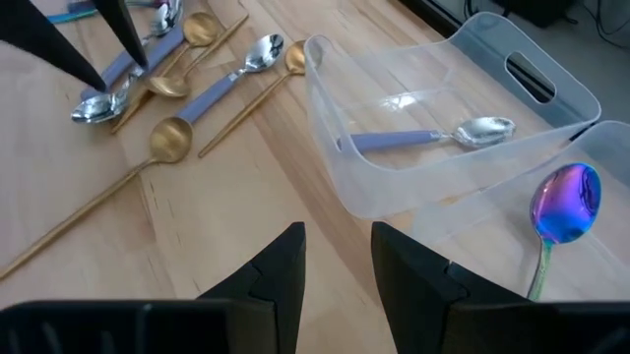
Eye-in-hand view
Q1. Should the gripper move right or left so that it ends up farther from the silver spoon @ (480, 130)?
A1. Left.

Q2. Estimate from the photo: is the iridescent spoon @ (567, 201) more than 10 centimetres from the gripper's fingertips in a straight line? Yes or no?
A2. Yes.

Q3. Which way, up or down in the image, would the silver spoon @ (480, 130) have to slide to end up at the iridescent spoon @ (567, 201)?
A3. Down.

